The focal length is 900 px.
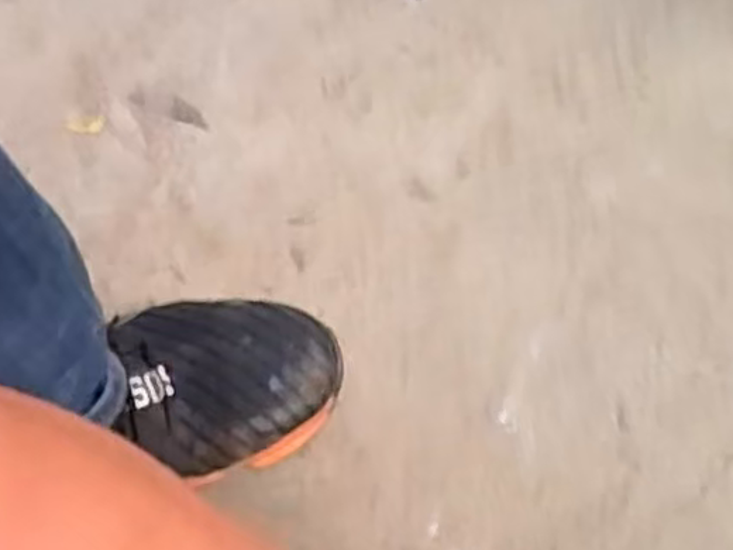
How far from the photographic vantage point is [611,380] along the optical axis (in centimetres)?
53.7

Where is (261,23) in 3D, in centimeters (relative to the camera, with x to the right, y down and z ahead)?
(-7.0, -16.9, 59.3)

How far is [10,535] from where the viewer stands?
0.712 feet

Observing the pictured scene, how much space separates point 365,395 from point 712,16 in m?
0.33

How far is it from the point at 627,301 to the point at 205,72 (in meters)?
0.30

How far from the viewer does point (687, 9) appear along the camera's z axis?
0.57 m

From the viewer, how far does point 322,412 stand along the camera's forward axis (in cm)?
51.8

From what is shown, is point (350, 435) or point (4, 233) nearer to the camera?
point (4, 233)

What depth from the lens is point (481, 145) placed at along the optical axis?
0.56 metres

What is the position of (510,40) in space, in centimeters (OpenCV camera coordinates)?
(9.4, -15.3, 57.5)

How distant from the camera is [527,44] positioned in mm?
573

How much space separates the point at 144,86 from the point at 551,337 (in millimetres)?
309

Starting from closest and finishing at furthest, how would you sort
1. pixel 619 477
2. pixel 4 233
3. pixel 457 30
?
1. pixel 4 233
2. pixel 619 477
3. pixel 457 30

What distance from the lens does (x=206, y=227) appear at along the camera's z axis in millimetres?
575

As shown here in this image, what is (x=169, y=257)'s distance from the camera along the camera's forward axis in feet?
1.88

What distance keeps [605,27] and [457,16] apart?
96 mm

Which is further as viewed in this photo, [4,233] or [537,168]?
[537,168]

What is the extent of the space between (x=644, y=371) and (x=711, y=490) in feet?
0.24

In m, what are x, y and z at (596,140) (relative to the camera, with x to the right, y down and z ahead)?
(0.146, -0.085, 0.562)

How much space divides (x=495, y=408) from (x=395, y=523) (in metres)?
0.09

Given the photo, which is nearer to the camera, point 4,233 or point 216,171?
point 4,233

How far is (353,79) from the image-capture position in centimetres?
58.3

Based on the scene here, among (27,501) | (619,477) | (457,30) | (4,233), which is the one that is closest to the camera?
(27,501)
